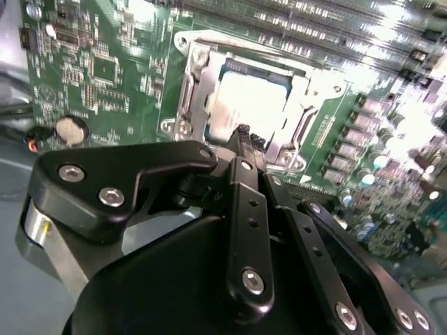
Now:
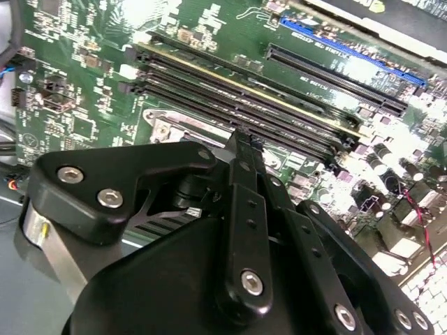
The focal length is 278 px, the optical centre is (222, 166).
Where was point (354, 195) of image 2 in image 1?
[438, 121]
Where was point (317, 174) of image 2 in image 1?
[391, 97]
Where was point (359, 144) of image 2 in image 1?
out of view
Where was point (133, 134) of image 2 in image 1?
[164, 70]
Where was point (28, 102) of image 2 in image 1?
[40, 46]
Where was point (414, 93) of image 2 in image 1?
out of view
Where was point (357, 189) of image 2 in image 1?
[442, 112]
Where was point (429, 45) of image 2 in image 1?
out of view
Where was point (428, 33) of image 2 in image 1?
out of view
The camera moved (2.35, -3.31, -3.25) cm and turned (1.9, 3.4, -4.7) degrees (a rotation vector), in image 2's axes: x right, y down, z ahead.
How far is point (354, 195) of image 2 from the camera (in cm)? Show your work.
Same point in image 1: (438, 121)
Lens distortion: small
With the camera's turn undone = (438, 121) rotated by (-1.9, -3.4, 4.7) degrees = (414, 148)
Disparity in x = 414 - 354 = 60 px
Pixels from centre = 414 - 222 = 192 px
Depth = (focal length × move right - pixels from centre × move ahead) / disparity = (278 × 2.35 - 192 × (-3.25)) / 60 = (653.3 - (-624)) / 60 = 1277.3 / 60 = 21.3 cm
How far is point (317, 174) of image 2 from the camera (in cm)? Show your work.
Same point in image 1: (391, 97)
Lens distortion: small
With the camera's turn undone = (391, 97) rotated by (-1.9, -3.4, 4.7) degrees = (373, 122)
Disparity in x = 373 - 317 = 56 px
Pixels from centre = 373 - 222 = 151 px
Depth = (focal length × move right - pixels from centre × move ahead) / disparity = (278 × 2.35 - 151 × (-3.25)) / 56 = (653.3 - (-490.75)) / 56 = 1144.05 / 56 = 20.4 cm
